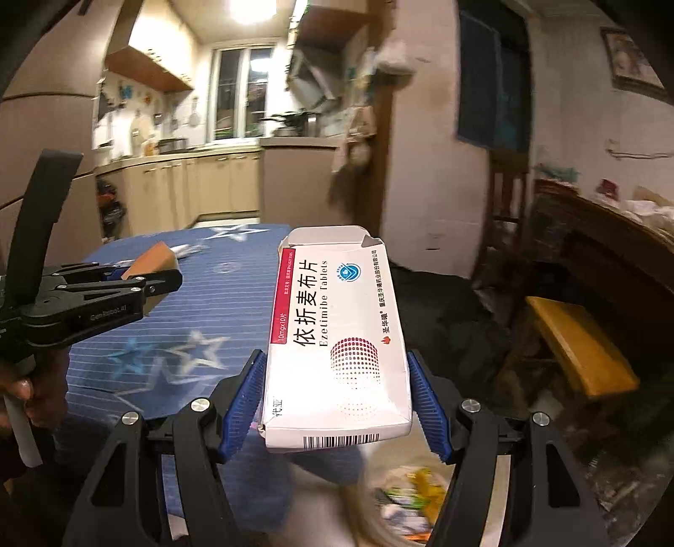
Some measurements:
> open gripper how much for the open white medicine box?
0.062 m
